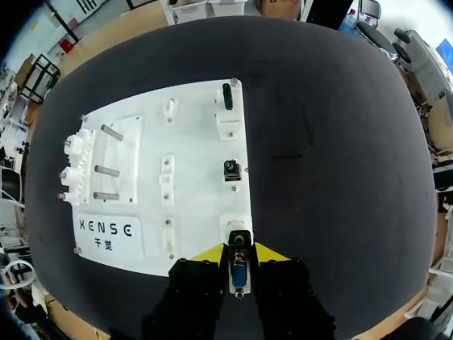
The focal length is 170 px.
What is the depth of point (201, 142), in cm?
19.1
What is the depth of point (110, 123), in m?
0.188
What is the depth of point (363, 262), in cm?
19.1
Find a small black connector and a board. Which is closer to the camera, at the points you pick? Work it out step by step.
Small black connector: pixel (230, 170), depth ≈ 16.4 cm
Board: pixel (201, 132), depth ≈ 19.2 cm
Depths: 16.4 < 19.2
Closer: small black connector
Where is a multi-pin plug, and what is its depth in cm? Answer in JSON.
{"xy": [238, 276], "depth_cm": 9.6}
